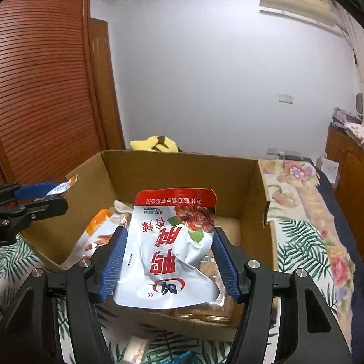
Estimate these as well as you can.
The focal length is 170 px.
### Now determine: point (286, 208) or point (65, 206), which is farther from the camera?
Point (286, 208)

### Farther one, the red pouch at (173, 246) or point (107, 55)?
Point (107, 55)

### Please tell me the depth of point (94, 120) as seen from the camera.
Approximately 993mm

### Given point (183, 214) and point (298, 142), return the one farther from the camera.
Point (298, 142)

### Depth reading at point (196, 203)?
Approximately 125mm

